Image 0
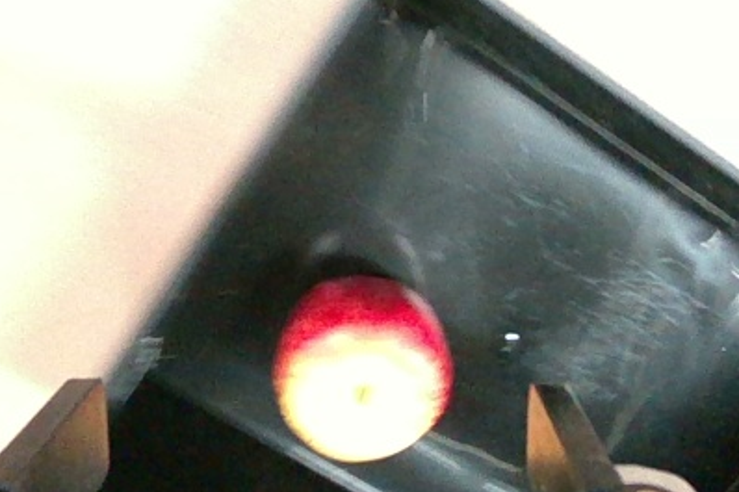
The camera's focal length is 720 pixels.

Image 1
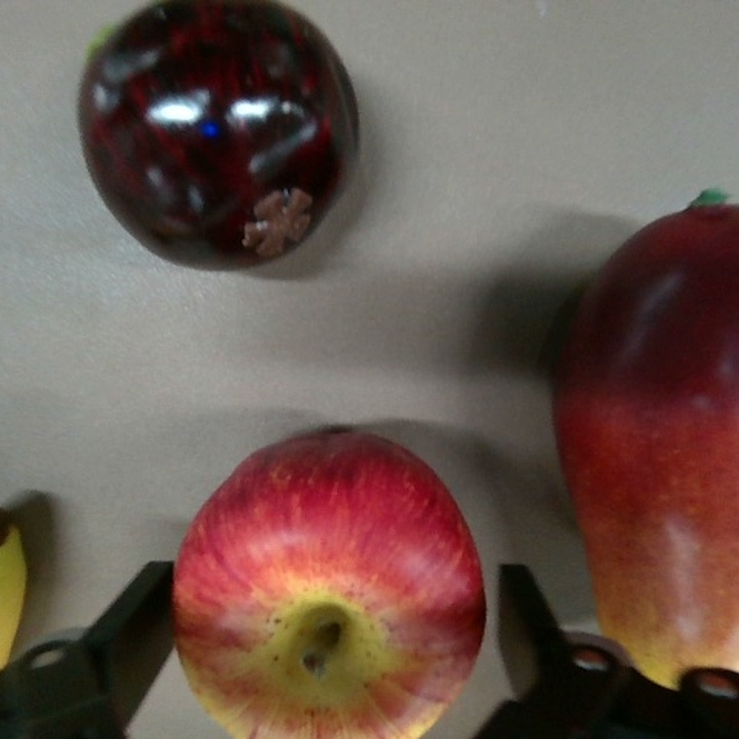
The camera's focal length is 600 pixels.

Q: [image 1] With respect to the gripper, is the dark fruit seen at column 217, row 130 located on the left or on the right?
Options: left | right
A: left
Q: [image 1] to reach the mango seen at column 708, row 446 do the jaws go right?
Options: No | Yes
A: Yes
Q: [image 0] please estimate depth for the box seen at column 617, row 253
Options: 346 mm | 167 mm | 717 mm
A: 346 mm
